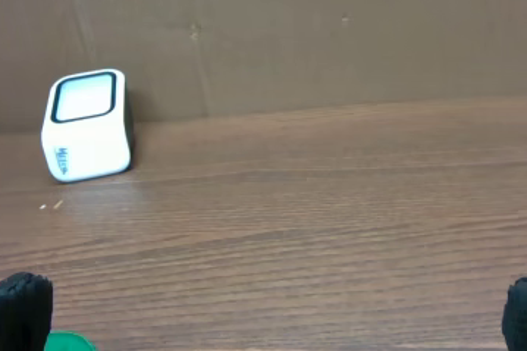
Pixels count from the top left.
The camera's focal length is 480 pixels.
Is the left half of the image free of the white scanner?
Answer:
no
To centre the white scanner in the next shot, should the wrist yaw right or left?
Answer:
left
